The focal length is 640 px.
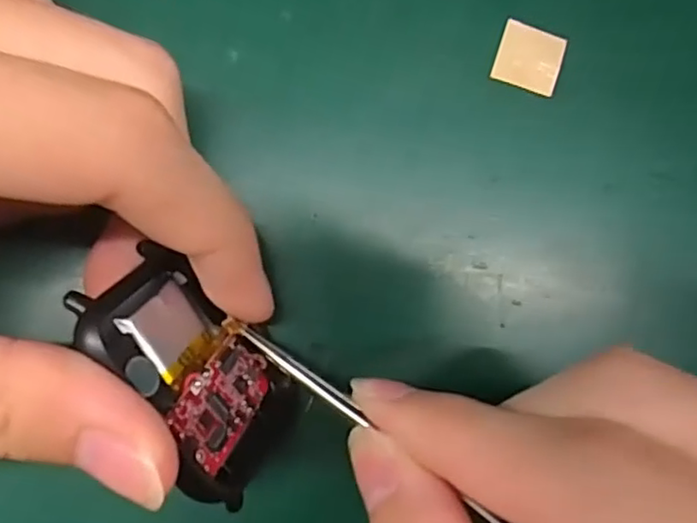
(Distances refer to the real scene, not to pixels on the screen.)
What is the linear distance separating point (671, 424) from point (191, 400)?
0.271 feet

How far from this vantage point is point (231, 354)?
0.433 ft

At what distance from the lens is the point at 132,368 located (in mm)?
109

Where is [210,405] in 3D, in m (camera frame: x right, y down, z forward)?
(-0.026, 0.028, 0.122)

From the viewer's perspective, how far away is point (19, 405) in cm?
9.6

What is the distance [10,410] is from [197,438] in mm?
33

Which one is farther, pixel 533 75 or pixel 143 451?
pixel 533 75

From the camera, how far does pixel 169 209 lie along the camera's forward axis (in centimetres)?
10.4

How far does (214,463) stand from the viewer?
11.8cm

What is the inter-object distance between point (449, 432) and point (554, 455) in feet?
0.064

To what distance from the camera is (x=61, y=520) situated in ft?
0.441

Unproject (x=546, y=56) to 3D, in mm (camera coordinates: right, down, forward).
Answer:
(47, -49, 155)

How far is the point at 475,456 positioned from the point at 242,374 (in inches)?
2.05

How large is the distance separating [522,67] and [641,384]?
0.083 metres

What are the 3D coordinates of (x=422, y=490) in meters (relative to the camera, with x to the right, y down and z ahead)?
(0.013, 0.039, 0.110)

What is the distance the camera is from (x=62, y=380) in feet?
0.322

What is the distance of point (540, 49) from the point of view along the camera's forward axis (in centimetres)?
15.5

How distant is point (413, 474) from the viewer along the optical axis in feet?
0.369

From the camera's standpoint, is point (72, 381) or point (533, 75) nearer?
point (72, 381)
